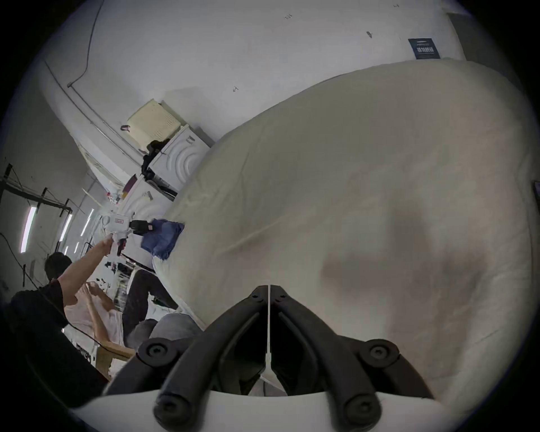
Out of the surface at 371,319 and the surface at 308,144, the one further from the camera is the surface at 308,144.
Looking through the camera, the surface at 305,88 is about 79.6 centimeters away.
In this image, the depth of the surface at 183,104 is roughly 113.3 centimeters.
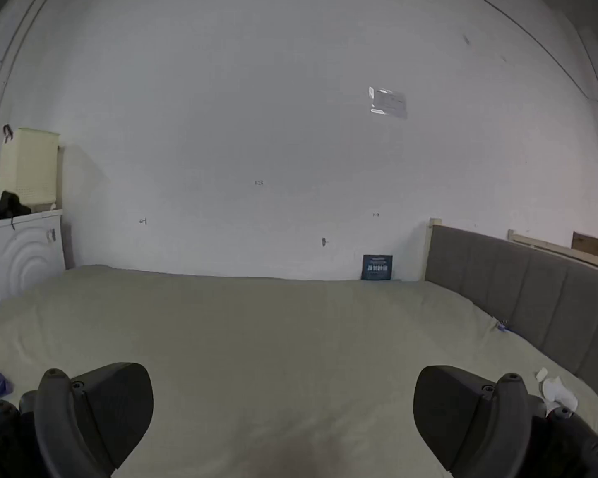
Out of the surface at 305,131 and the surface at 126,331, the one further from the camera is the surface at 305,131.
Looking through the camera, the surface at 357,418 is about 34.0 centimeters away.
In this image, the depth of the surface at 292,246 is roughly 119.0 centimeters.
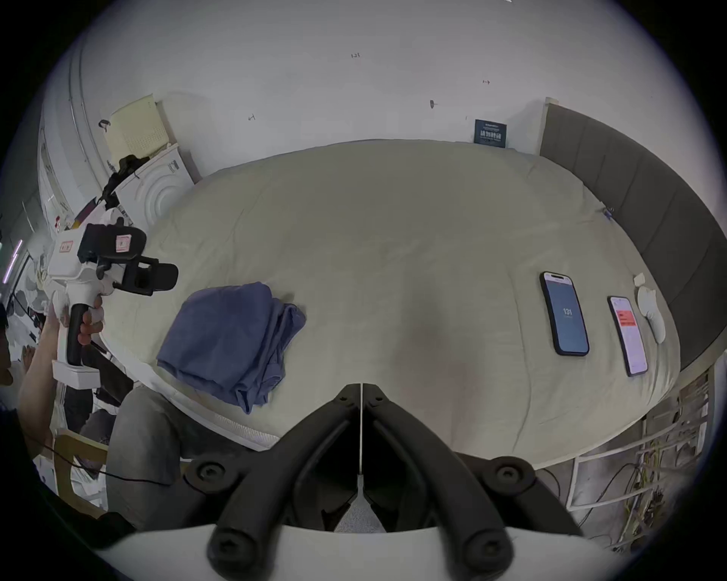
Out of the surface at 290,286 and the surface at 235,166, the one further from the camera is the surface at 235,166.
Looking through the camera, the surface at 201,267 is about 41.0 centimeters away.
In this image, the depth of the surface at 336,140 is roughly 97.2 centimeters.
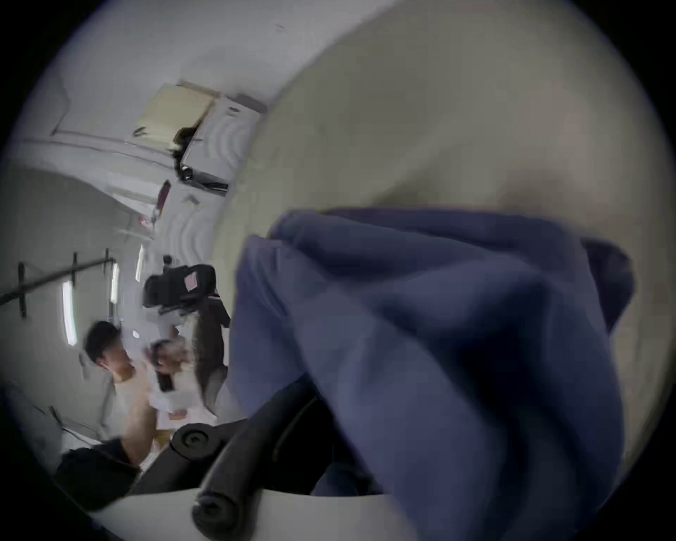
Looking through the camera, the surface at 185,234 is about 89.0 centimeters away.
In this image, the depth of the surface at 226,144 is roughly 90.6 centimeters.
